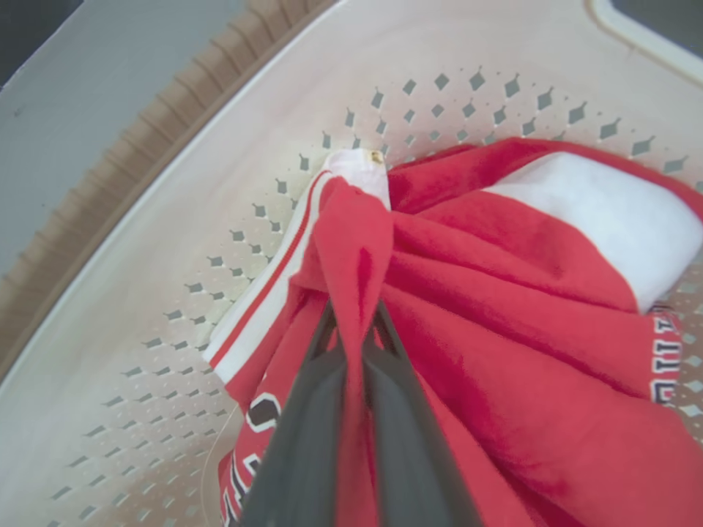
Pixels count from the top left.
**Question:** Between the spot at pixel (594, 260) and the spot at pixel (306, 170), which is at greater depth? Use a full sentence.
**Answer:** Of the spot at pixel (594, 260) and the spot at pixel (306, 170), the one with the larger depth is the spot at pixel (306, 170).

**Question:** is the spot at pixel (438, 86) nearer to camera compared to the spot at pixel (153, 232)
True or false?
**Answer:** false

**Question:** Depth of the spot at pixel (560, 221) from the viewer? Use a full sentence.
**Answer:** Relative to the camera, the spot at pixel (560, 221) sits at a depth of 0.12 m.

**Question:** How far back from the lens is the red clothing at (480, 307)? Use a full sentence.
**Answer:** The distance between the lens and the red clothing at (480, 307) is 0.11 m.

**Question:** Estimate the camera's range to the spot at pixel (674, 153). Use a full sentence.
**Answer:** The spot at pixel (674, 153) lies at roughly 0.11 m from the camera.

**Question:** how far away is the red clothing at (480, 307) from the spot at pixel (594, 260)
Use a full sentence.
**Answer:** In the real scene, the spot at pixel (594, 260) and the red clothing at (480, 307) are separated by 0.04 m, point to point.

**Question:** How much distance lies between the spot at pixel (438, 86) and the spot at pixel (560, 221), point to point? Use a full sentence.
**Answer:** From the spot at pixel (438, 86) to the spot at pixel (560, 221) it is 0.07 m.

